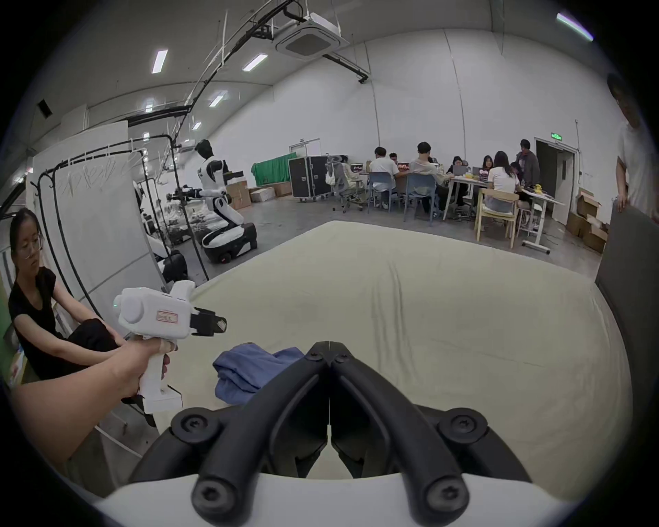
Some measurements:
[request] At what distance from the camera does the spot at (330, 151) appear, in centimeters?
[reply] About 612.9 cm from the camera.
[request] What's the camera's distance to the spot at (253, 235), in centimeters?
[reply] Its depth is about 242.9 cm.
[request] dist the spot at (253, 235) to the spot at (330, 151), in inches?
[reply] I get 206.3 in.
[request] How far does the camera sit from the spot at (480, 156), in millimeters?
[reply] Roughly 3450 mm.
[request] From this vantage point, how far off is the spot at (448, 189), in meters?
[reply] Approximately 2.729 m.
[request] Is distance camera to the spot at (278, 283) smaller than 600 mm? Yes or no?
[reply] No
